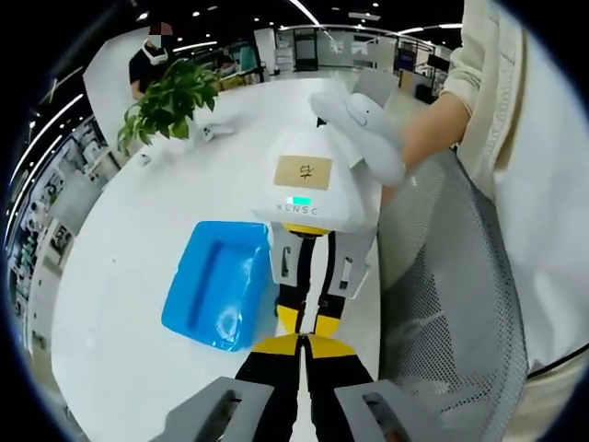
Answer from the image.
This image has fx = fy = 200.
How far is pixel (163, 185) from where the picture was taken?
439 mm
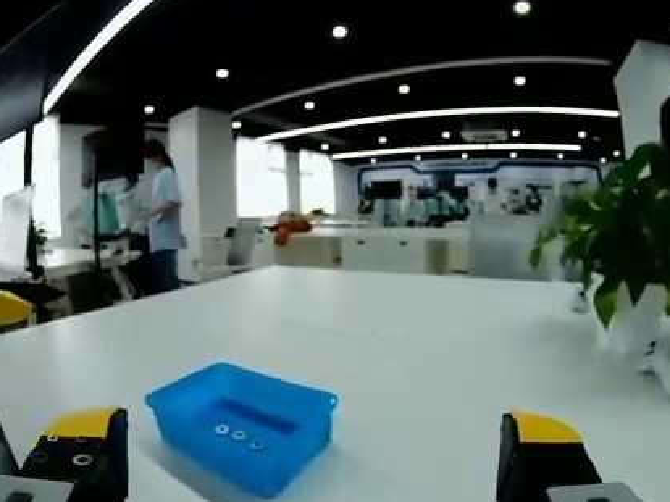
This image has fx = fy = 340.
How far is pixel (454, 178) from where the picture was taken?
5073 mm
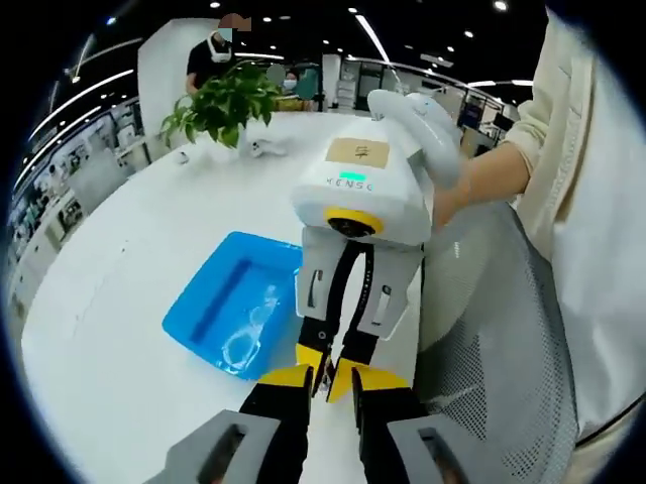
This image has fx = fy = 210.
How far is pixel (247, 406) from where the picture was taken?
64 mm
